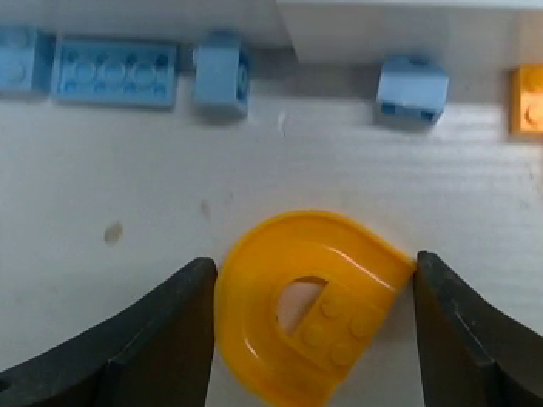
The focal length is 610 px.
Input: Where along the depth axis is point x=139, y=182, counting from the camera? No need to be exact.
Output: 16 cm
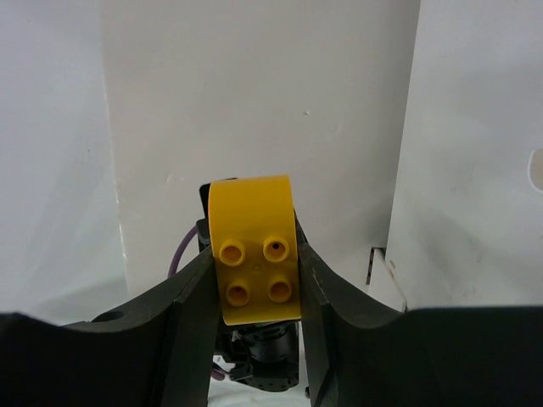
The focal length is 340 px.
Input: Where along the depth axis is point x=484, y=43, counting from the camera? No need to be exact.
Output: 34 cm
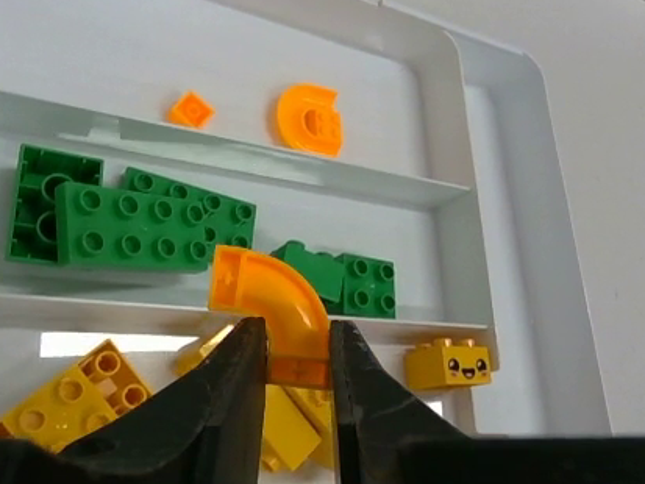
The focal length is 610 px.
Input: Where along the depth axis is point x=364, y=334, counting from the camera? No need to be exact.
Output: 31 cm
